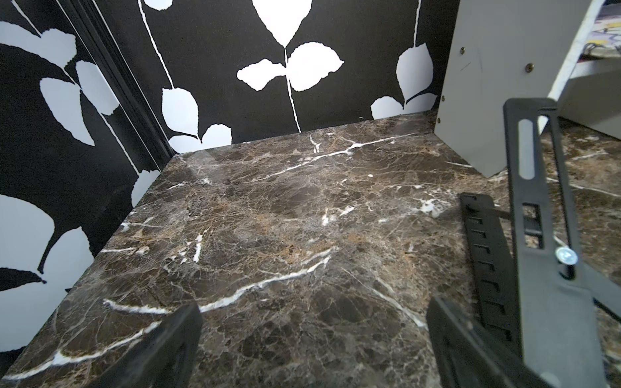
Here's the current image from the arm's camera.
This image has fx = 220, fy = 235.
Query: Please compute the straight-line distance between the surface at (284, 294) and the black folding stand located at (532, 235). Roughly is fine. Reply in plain English.
Result: The 3D distance between the surface at (284, 294) and the black folding stand located at (532, 235) comes to 18 centimetres.
Query: Is the surface at (304, 196) at a shallower depth than the black folding stand located at (532, 235)? Reply YES or NO.
Result: NO
Query: Compare the depth of the surface at (536, 53) and the surface at (99, 140). Which is farther? Reply in plain English.
Result: Comparing the surface at (536, 53) with the surface at (99, 140), the object at greater depth is the surface at (99, 140).
Query: Does the camera see the surface at (61, 101) at a greater distance than the surface at (284, 294)? Reply YES or NO.
Result: YES
Query: The surface at (483, 306) is less than 9 centimetres from camera, true? Reply YES or NO.
Result: NO
Query: What is the distance between the camera and the surface at (282, 303)? Roughly is fine. Reply in plain English.
Result: The range from the camera to the surface at (282, 303) is 19 centimetres.
